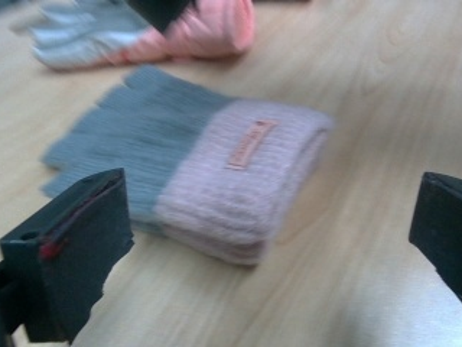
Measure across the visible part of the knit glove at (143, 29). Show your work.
True size: about 20.2 cm
Endpoints: (34, 38), (253, 20)
Size in the image = sqrt((253 - 34)^2 + (38 - 20)^2) = 220 px
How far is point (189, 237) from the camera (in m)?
0.142
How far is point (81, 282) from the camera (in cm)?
7.1
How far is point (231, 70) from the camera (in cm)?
25.3
